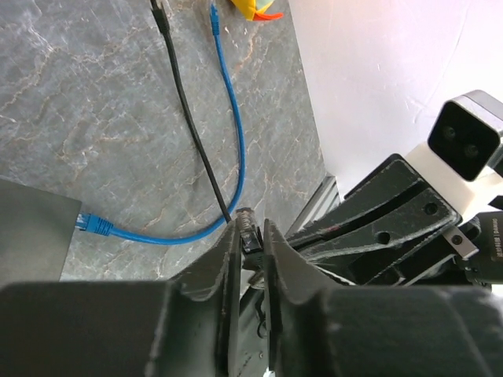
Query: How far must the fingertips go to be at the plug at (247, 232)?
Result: 0.3 cm
